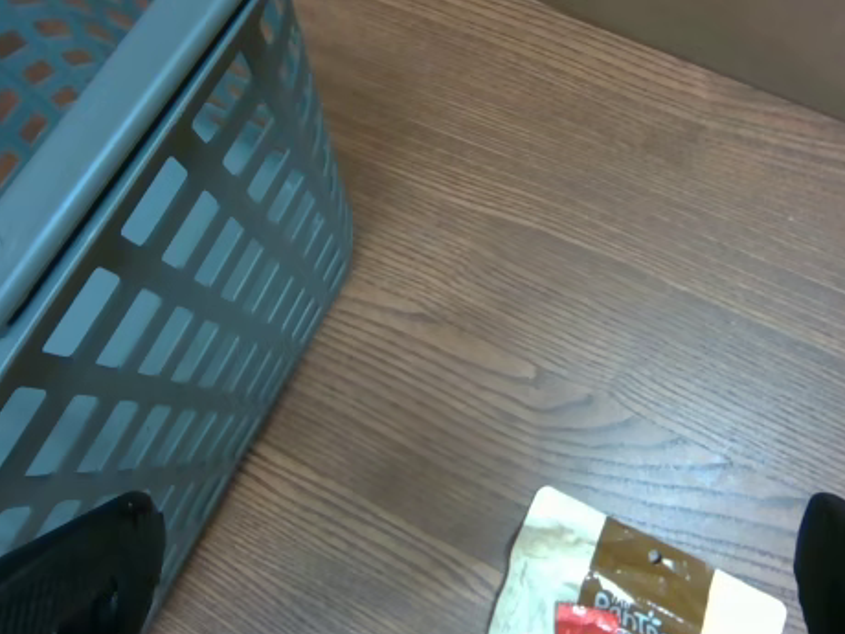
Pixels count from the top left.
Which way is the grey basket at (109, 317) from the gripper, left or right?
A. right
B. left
B
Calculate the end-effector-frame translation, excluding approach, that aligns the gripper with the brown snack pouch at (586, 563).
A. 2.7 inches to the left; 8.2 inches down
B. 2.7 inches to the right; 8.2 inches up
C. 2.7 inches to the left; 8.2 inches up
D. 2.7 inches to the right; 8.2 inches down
D
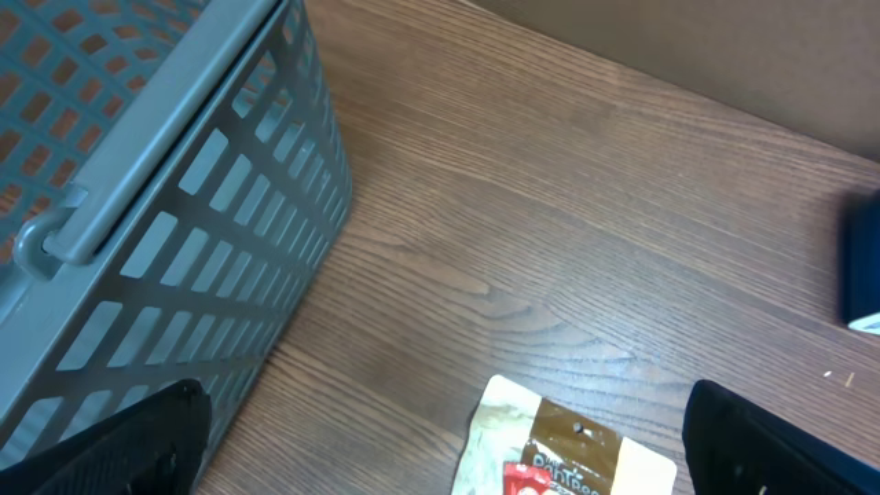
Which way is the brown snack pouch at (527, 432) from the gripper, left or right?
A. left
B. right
B
